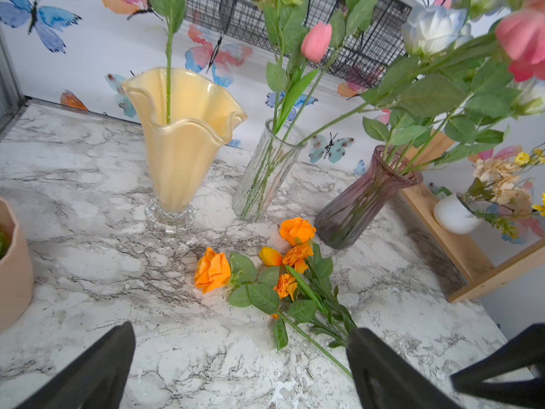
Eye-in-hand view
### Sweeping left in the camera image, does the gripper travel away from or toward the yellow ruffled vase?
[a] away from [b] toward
b

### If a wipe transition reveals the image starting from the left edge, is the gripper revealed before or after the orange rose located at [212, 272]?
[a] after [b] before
a

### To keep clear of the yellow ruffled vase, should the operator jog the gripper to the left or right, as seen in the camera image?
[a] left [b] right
b

